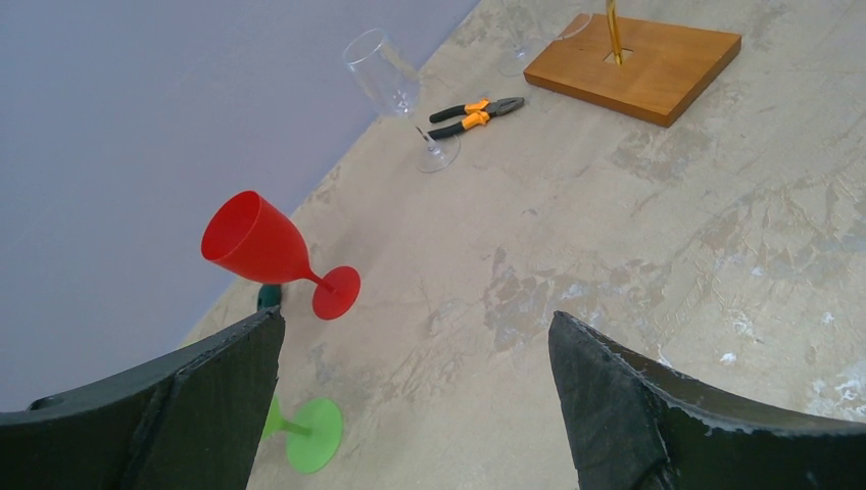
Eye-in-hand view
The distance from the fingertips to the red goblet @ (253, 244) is 324mm.
